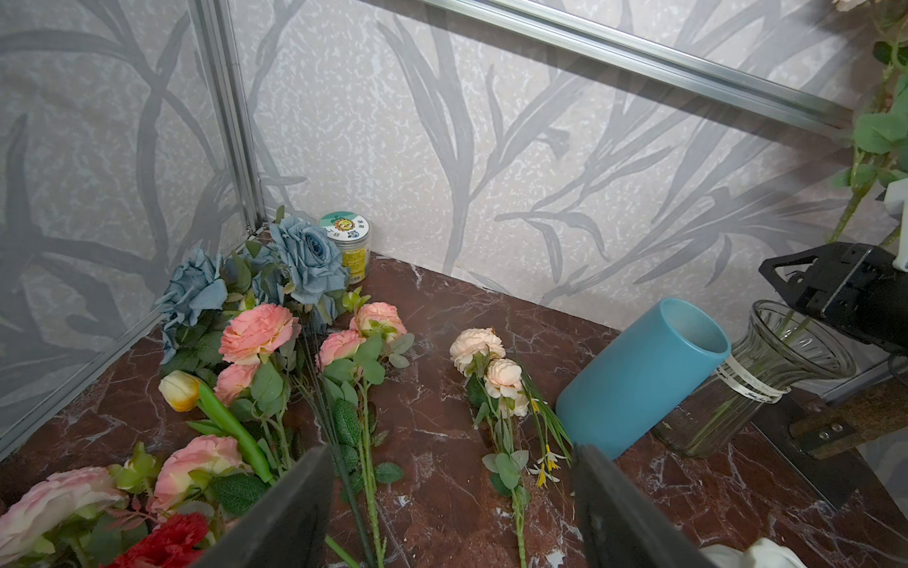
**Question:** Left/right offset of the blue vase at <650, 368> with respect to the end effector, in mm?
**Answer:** Close to 203 mm to the right.

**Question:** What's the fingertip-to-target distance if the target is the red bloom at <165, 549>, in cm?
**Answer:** Looks like 25.8 cm.

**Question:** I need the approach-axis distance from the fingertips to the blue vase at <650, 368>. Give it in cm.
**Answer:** The blue vase at <650, 368>: 18.9 cm.

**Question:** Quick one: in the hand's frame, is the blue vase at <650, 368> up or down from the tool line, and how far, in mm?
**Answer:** The gripper's vertical error to the blue vase at <650, 368>, expressed in its own frame, is 130 mm down.

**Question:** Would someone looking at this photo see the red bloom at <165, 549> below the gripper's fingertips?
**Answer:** Yes.

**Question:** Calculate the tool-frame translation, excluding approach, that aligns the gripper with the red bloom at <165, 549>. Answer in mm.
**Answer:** Move 195 mm to the left and 161 mm down.

